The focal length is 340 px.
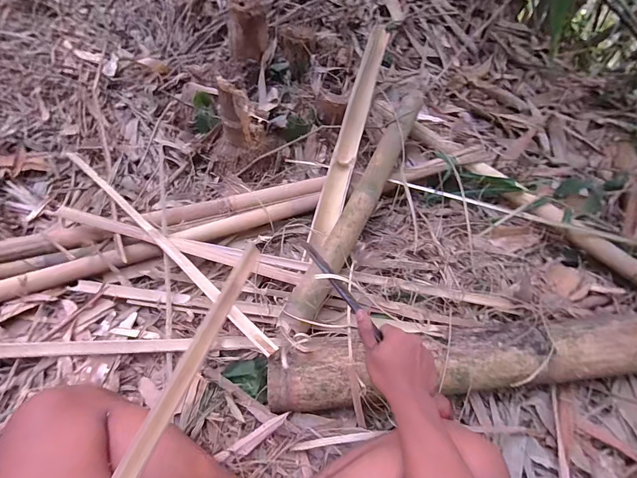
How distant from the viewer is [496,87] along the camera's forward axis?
123.8 centimetres

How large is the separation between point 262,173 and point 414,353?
0.724m

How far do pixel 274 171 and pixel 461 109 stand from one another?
690 mm

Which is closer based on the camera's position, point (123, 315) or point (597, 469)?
point (597, 469)

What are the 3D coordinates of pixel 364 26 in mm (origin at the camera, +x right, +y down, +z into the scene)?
(173, -793, 1279)

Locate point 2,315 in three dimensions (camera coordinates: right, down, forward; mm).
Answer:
(-643, 155, 697)

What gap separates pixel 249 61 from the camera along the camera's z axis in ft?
3.665

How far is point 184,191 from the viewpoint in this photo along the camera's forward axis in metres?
0.996

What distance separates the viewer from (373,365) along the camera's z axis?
0.470 m

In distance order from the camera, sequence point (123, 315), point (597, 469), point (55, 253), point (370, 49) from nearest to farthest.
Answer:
point (597, 469)
point (123, 315)
point (55, 253)
point (370, 49)

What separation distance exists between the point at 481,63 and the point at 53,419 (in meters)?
1.588

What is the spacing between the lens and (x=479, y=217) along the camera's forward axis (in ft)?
3.059

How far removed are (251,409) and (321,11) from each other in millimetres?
1337

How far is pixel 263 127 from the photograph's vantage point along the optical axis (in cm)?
99.2

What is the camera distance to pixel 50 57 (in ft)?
4.230

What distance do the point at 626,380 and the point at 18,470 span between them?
101.2 centimetres

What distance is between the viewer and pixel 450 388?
0.609 metres

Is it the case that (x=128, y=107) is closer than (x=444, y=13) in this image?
Yes

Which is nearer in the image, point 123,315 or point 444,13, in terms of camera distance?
point 123,315

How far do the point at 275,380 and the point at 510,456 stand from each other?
0.424 m

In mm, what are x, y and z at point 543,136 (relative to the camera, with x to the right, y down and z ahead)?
(785, -358, 1194)

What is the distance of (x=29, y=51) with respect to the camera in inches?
50.91

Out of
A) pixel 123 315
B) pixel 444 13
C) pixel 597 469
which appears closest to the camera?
pixel 597 469
